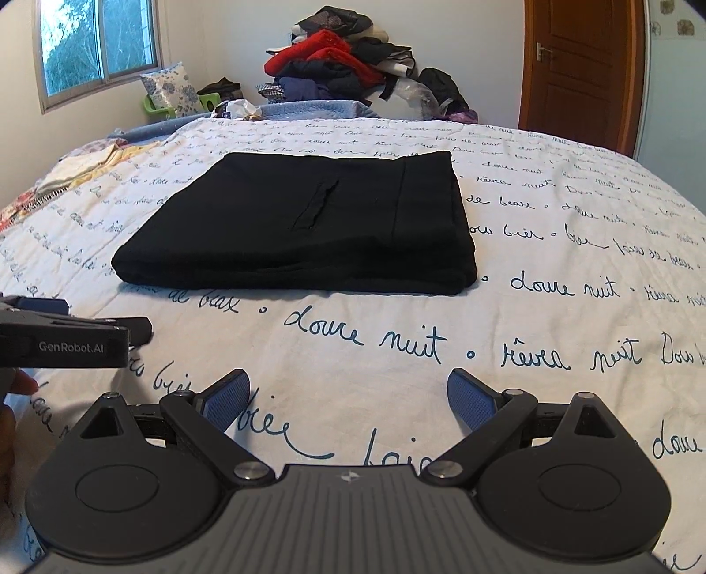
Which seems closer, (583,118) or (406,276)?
(406,276)

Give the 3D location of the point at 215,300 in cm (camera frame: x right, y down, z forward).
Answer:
(-8.8, 0.2, 20.2)

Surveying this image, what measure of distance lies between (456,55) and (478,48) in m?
0.168

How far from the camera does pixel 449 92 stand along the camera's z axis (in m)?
1.732

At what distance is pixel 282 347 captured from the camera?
6.69 inches

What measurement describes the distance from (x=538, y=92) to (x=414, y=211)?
230.2 cm

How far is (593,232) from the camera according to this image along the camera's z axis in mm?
238

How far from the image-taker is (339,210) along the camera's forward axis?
0.764ft

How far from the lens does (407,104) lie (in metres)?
1.654

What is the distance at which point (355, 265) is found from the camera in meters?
0.197

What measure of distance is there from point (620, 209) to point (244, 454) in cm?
42.0

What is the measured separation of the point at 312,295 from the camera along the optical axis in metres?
0.199

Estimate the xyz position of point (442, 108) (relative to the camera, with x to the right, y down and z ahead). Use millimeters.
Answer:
(562, -1154, 1736)

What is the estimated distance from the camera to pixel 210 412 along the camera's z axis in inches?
3.69

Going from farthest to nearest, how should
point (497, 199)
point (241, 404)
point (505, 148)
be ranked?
point (505, 148), point (497, 199), point (241, 404)

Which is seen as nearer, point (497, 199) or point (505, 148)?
point (497, 199)

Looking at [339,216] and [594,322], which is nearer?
[594,322]

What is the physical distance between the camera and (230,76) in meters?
2.250

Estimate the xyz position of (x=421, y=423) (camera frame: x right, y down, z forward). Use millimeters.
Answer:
(30, 54, 131)

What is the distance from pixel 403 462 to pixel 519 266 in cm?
15.9

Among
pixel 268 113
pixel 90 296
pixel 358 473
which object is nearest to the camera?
pixel 358 473

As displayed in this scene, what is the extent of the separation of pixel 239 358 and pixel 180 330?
0.051 meters
